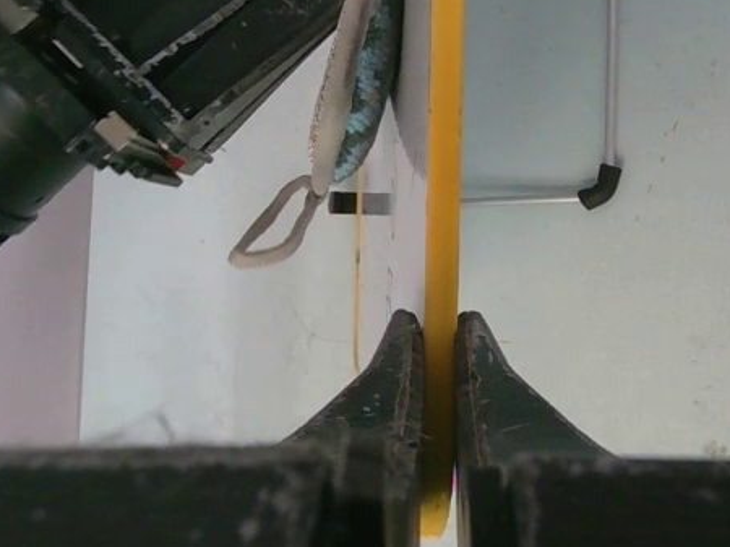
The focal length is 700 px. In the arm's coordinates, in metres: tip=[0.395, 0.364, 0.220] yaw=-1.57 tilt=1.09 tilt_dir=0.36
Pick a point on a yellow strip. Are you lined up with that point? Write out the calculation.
Yellow strip: pixel (450, 189)
Spot straight below the gripper: (697, 320)
Offset right in the image ~ 0.015 m, after correcting for the viewing angle (in raw pixels, the point is left of the landing spot)
Offset up in the image ~ 0.027 m
Image right, in the arm's axes = (cos(yaw), sin(yaw)) = (cos(-1.57), sin(-1.57)) = (0.001, -1.000)
Image up, in the arm's axes = (-sin(yaw), cos(yaw)) = (1.000, 0.001)
Move = offset right * image right + offset up * image up = 0.015 * (0.001, -1.000) + 0.027 * (1.000, 0.001) = (0.027, -0.015) m
Target = tip + move = (0.395, 0.364) + (0.027, -0.015) = (0.422, 0.349) m
Distance to move = sqrt(0.027**2 + (-0.015)**2) = 0.031 m
Lined up (within 0.02 m)? 0.031 >= 0.02, so no
